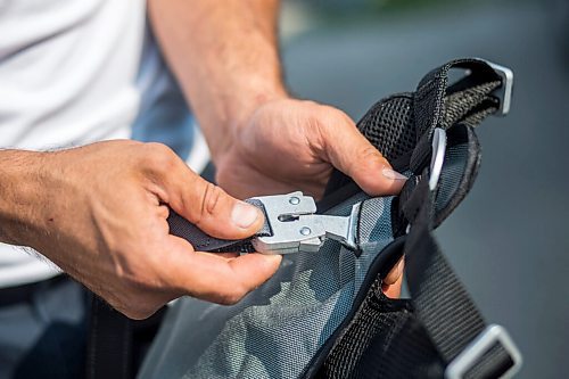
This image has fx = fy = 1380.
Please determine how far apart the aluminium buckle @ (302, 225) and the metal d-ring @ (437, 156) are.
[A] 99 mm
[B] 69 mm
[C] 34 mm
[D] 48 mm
A
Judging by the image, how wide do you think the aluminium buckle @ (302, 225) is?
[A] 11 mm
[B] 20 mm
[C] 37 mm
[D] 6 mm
C
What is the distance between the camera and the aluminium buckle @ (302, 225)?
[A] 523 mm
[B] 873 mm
B
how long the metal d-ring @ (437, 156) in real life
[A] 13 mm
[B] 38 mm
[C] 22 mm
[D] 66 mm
B
